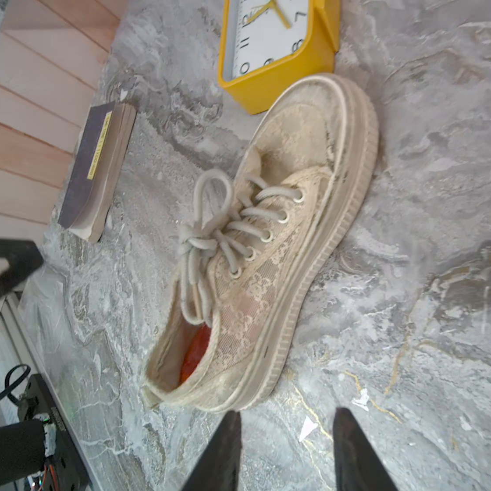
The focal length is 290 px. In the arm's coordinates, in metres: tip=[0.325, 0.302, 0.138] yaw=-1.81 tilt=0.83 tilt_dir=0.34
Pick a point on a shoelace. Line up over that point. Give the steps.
Shoelace: at (202, 238)
Where the gripper would land: (385, 374)
Offset right in the image ≈ -0.086 m
Offset up in the image ≈ 0.079 m
Image right, in the arm's axes = (cos(yaw), sin(yaw)) = (cos(-1.81), sin(-1.81)) = (-0.237, -0.972)
Image up, in the arm's axes = (-sin(yaw), cos(yaw)) = (0.972, -0.237)
Move = offset right × image right + offset up × image up = -0.086 × (-0.237, -0.972) + 0.079 × (0.972, -0.237) = (0.097, 0.065) m
Target = tip + move = (0.325, 0.302) + (0.097, 0.065) = (0.422, 0.367) m
Length of the move = √(0.097² + 0.065²) = 0.117 m
Lined up before the move (within 0.02 m)? 0.117 ≥ 0.02, so no
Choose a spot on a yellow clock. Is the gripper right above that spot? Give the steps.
Yellow clock: at (278, 44)
Where the gripper would land: (385, 374)
Offset right in the image ≈ -0.065 m
Offset up in the image ≈ 0.246 m
Image right, in the arm's axes = (cos(yaw), sin(yaw)) = (cos(-1.81), sin(-1.81)) = (-0.237, -0.972)
Image up, in the arm's axes = (-sin(yaw), cos(yaw)) = (0.972, -0.237)
Move = offset right × image right + offset up × image up = -0.065 × (-0.237, -0.972) + 0.246 × (0.972, -0.237) = (0.255, 0.005) m
Target = tip + move = (0.325, 0.302) + (0.255, 0.005) = (0.580, 0.307) m
Length of the move = √(0.255² + 0.005²) = 0.255 m
Lined up (within 0.02 m)? 0.255 ≥ 0.02, so no
